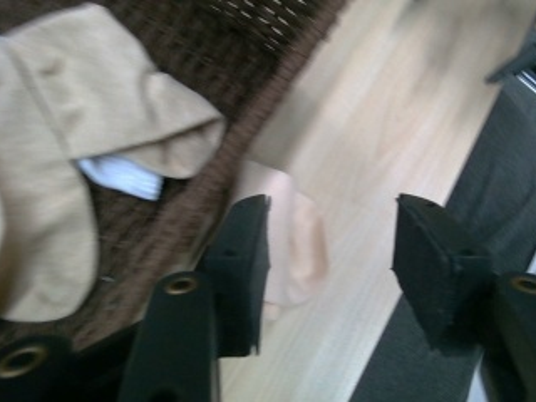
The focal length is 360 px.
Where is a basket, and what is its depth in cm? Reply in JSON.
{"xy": [233, 46], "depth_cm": 25.7}
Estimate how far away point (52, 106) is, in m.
0.20
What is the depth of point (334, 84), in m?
0.29
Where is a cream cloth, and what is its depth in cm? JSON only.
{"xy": [295, 226], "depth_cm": 26.1}
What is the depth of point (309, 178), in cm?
26.9
